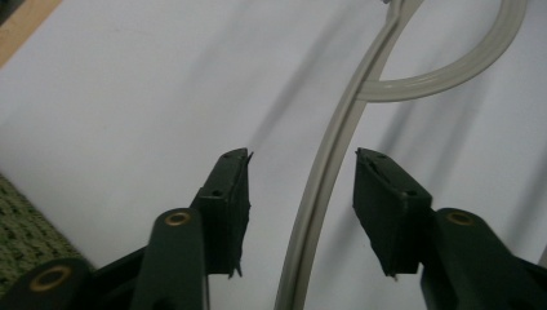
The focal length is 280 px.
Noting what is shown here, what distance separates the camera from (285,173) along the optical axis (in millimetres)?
210

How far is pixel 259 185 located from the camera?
210 mm

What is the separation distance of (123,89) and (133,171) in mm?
84

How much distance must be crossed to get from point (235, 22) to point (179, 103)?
3.73 inches

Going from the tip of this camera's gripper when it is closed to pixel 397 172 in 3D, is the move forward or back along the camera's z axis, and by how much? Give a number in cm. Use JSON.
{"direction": "back", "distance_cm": 3.0}

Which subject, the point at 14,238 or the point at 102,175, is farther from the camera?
the point at 102,175

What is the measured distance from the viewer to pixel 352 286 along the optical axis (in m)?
0.178

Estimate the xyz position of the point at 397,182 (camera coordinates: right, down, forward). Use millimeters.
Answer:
(34, 8, 77)

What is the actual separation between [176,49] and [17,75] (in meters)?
0.179

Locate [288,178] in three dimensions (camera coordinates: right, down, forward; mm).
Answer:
(11, 18, 208)

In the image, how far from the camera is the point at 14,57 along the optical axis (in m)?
0.302

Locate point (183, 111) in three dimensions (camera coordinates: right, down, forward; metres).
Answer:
(-0.078, -0.038, 0.243)

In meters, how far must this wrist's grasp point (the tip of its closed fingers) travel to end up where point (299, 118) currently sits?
0.115

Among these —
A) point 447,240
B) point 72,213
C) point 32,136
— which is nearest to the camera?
point 447,240

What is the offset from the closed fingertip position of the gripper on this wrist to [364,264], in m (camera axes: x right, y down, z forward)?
(0.049, 0.063, 0.067)

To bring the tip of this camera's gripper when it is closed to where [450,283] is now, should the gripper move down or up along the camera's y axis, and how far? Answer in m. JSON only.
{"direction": "down", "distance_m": 0.019}

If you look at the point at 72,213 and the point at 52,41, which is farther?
the point at 52,41

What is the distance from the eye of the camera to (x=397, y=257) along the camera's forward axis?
0.074 m

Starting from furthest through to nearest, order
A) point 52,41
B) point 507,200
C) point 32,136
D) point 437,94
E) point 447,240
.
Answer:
point 52,41, point 32,136, point 437,94, point 507,200, point 447,240

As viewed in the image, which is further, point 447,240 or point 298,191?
point 298,191

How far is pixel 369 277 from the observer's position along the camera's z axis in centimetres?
17.8

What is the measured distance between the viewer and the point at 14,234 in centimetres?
18.9

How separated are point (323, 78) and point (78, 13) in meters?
0.285

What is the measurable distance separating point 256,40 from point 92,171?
184 millimetres

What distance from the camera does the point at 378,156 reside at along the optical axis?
3.74 inches

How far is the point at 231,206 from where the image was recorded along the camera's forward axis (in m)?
0.077

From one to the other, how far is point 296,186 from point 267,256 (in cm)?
5.2
